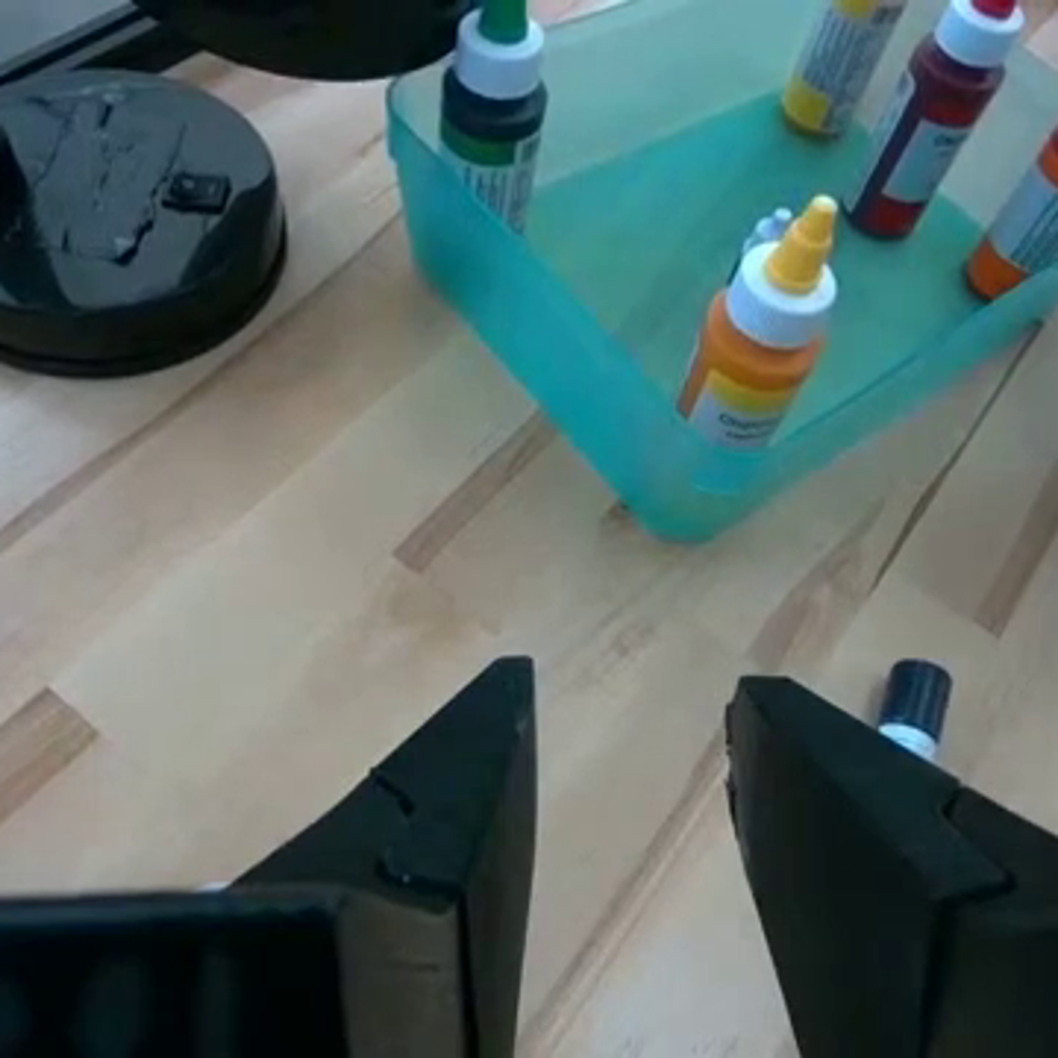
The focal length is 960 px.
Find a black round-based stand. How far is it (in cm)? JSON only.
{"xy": [101, 265], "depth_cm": 31.1}
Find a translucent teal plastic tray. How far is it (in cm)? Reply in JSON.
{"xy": [671, 160], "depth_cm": 41.7}
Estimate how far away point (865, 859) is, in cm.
7.1
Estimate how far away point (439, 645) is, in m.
0.293
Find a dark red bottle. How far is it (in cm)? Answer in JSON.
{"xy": [956, 63], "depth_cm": 34.4}
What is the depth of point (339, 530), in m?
0.307
